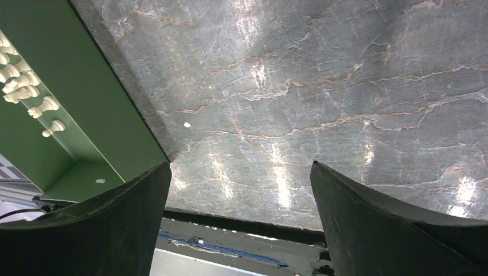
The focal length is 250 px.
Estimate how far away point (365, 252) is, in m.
0.086
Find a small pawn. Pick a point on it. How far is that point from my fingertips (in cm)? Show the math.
Where the fingertips would meet: pixel (239, 167), depth ~ 14.9 cm
Small pawn: pixel (58, 126), depth ~ 31.0 cm
Forward = object depth - fingertip depth = 31.0 - 14.9 = 16.1 cm
Right of the fingertips ~ -23.1 cm
Down from the fingertips ~ -3.2 cm
Distance = sqrt(forward**2 + right**2 + down**2) = sqrt(16.1**2 + (-23.1)**2 + (-3.2)**2) = 28.3 cm
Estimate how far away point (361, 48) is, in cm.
15.1
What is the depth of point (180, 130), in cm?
25.3
